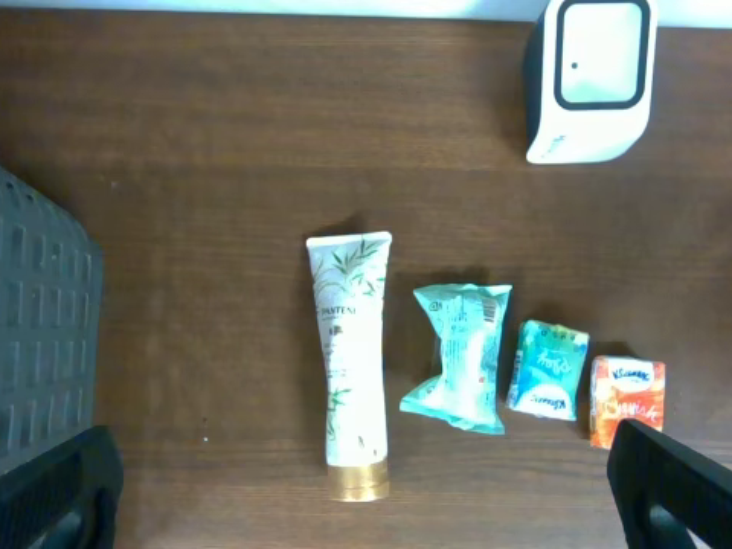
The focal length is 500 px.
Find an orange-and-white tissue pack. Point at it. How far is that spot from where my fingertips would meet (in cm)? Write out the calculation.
Where the fingertips would meet: pixel (364, 450), depth ≈ 9.5 cm
Orange-and-white tissue pack: pixel (627, 378), depth ≈ 41.0 cm
Ahead = object depth − fingertip depth = 41.0 − 9.5 = 31.5 cm
Right of the fingertips ≈ 21.6 cm
Down from the fingertips ≈ 5.2 cm
Total distance = √(ahead² + right² + down²) = √(31.5² + 21.6² + 5.2²) = 38.5 cm
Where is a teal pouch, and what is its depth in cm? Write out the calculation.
Location: (453, 397)
Edge pixels: (451, 424), (459, 285)
Size in the image = √((459 − 451)² + (424 − 285)²) = 139 px
True size ≈ 11.1 cm
Depth = focal length × true size ÷ size in the image = 500 × 11.1 ÷ 139 = 39.9 cm
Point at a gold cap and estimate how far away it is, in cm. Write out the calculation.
Location: (356, 482)
Edge pixels: (327, 485), (388, 479)
Size in the image = √((388 − 327)² + (485 − 479)²) = 61 px
True size ≈ 4.7 cm
Depth = focal length × true size ÷ size in the image = 500 × 4.7 ÷ 61 = 38.5 cm
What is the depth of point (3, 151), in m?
0.449
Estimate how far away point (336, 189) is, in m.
0.452
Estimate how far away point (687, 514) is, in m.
0.074
